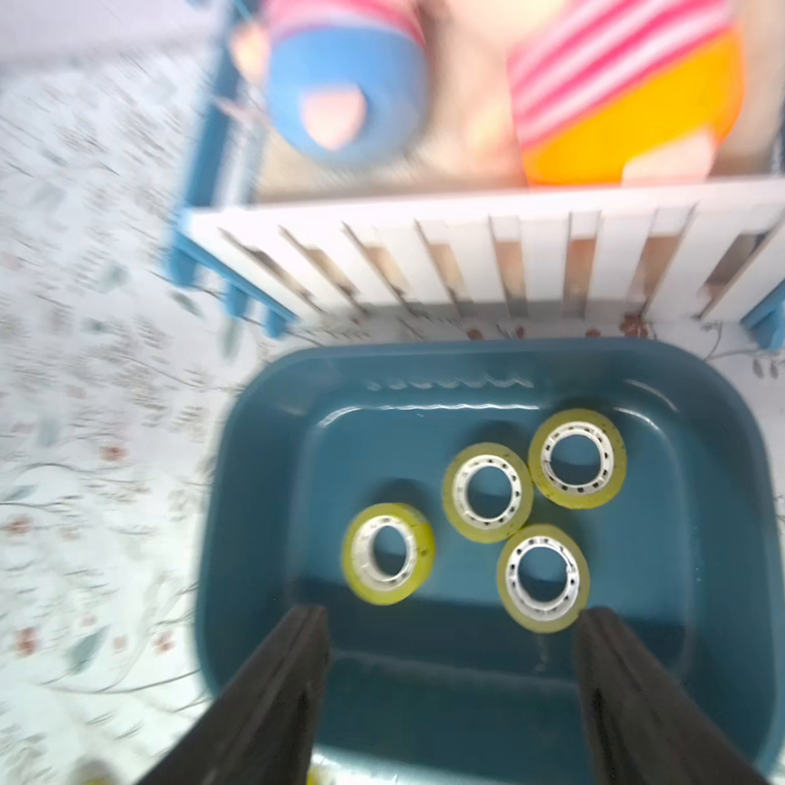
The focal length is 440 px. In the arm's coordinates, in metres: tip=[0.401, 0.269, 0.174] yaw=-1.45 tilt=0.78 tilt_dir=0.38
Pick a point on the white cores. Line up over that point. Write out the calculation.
White cores: pixel (541, 577)
Going straight down, the gripper lands at: (518, 571)
Gap right in the picture ≈ 0.012 m
Gap up in the picture ≈ -0.003 m
Picture right, in the arm's axes = (cos(yaw), sin(yaw)) = (cos(-1.45), sin(-1.45)) = (0.121, -0.993)
Picture up, in the arm's axes = (-sin(yaw), cos(yaw)) = (0.993, 0.121)
Move = gap right * picture right + gap up * picture up = 0.012 * (0.121, -0.993) + (-0.003) * (0.993, 0.121) = (-0.002, -0.012) m
Target = tip + move = (0.401, 0.269) + (-0.002, -0.012) = (0.399, 0.257) m
Distance to move = sqrt((-0.002)^2 + (-0.012)^2) = 0.012 m
Lined up before moving (within 0.02 m)? 0.012 < 0.02, so yes
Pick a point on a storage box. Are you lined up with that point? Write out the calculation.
Storage box: pixel (247, 543)
Going straight down, the gripper lands at: (518, 571)
Gap right in the picture ≈ -0.138 m
Gap up in the picture ≈ 0.011 m
Picture right, in the arm's axes = (cos(yaw), sin(yaw)) = (cos(-1.45), sin(-1.45)) = (0.121, -0.993)
Picture up, in the arm's axes = (-sin(yaw), cos(yaw)) = (0.993, 0.121)
Move = gap right * picture right + gap up * picture up = -0.138 * (0.121, -0.993) + 0.011 * (0.993, 0.121) = (-0.006, 0.138) m
Target = tip + move = (0.401, 0.269) + (-0.006, 0.138) = (0.395, 0.407) m
Distance to move = sqrt((-0.006)^2 + 0.138^2) = 0.138 m
Lined up (within 0.02 m)? 0.138 >= 0.02, so no
